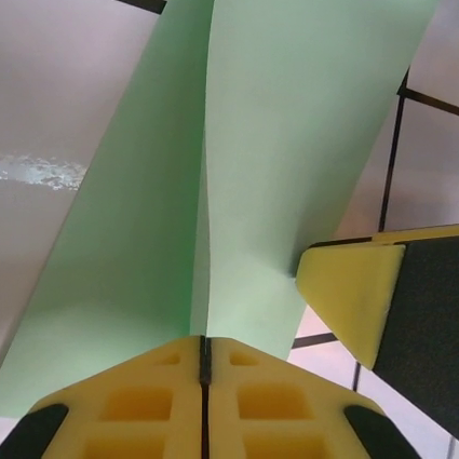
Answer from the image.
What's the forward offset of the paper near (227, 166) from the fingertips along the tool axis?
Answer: The gripper's remaining advance to be level with the paper near (227, 166) is 5.1 cm.
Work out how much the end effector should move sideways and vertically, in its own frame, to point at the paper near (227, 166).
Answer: In the gripper's own frame, pointing the fingers straight at the paper near (227, 166) calls for a shift of 0.6 cm right and 2.5 cm up.
